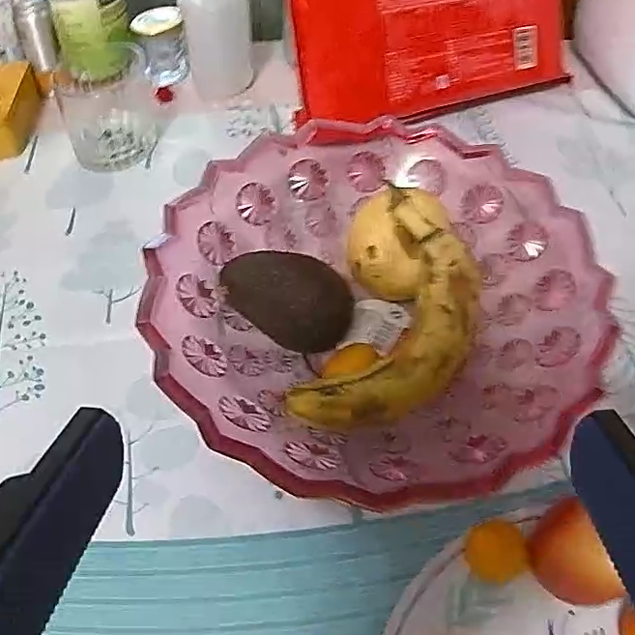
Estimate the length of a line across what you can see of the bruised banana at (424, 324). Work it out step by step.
Physical size: about 11.8 cm
Endpoints: (331, 429), (477, 266)
Size in pixels = sqrt((477 - 331)^2 + (429 - 266)^2) = 219 px
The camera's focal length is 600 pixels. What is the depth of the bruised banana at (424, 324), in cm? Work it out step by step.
Depth = focal length * physical size / size in pixels = 600 * 11.8 / 219 = 32.3 cm
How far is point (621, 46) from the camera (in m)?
0.53
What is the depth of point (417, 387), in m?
0.30
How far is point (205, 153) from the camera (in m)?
0.50
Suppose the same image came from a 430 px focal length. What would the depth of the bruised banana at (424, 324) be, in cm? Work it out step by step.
Depth = focal length * physical size / size in pixels = 430 * 11.8 / 219 = 23.2 cm
